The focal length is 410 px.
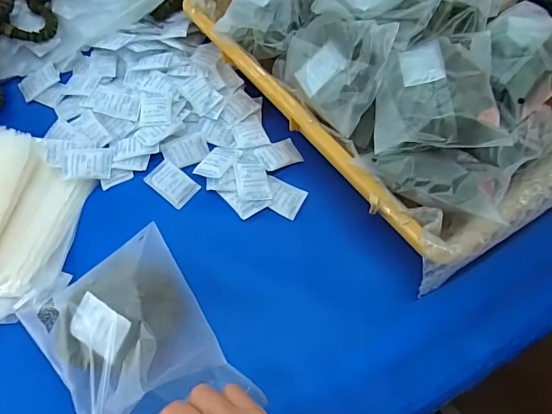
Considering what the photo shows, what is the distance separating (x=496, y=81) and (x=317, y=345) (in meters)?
0.282

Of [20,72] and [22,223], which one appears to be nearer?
[22,223]

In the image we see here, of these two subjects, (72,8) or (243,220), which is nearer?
(243,220)

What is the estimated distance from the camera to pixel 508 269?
37.3 cm

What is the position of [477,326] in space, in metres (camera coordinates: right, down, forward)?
(0.167, 0.100, 0.348)

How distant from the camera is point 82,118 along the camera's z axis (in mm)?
434

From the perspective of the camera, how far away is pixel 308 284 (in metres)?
0.371

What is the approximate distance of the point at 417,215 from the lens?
1.137 ft

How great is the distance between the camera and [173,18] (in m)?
0.508

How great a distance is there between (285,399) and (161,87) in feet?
1.104

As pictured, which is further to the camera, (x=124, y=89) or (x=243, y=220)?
(x=124, y=89)

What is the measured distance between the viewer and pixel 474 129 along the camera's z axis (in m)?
0.354

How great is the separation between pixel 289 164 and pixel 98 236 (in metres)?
0.196

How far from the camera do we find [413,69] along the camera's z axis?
1.209 feet

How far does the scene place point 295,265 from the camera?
378mm

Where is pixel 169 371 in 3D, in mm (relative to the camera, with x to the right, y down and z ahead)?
(-72, 110, 273)

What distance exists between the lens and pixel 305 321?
36.1 centimetres

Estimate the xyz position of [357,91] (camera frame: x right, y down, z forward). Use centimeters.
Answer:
(7.0, -10.0, 36.6)

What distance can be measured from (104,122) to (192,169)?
11.5 cm

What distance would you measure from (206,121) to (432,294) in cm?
27.9

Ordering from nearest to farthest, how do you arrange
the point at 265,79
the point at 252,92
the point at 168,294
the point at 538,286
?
the point at 168,294
the point at 538,286
the point at 265,79
the point at 252,92

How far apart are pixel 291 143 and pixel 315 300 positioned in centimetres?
16.9

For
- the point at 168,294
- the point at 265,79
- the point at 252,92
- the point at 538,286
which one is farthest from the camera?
the point at 252,92
